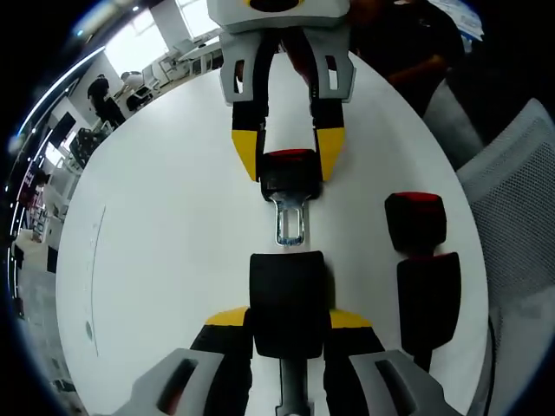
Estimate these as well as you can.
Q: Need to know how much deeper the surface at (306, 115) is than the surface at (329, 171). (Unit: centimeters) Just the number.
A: 6.7
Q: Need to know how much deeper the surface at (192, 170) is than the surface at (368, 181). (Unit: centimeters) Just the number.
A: 4.4
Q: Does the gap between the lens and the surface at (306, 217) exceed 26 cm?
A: No.
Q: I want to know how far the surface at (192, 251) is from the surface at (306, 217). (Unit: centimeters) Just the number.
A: 11.4
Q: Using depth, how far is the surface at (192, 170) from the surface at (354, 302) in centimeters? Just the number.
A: 22.9
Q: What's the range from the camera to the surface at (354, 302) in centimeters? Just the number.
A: 12.5
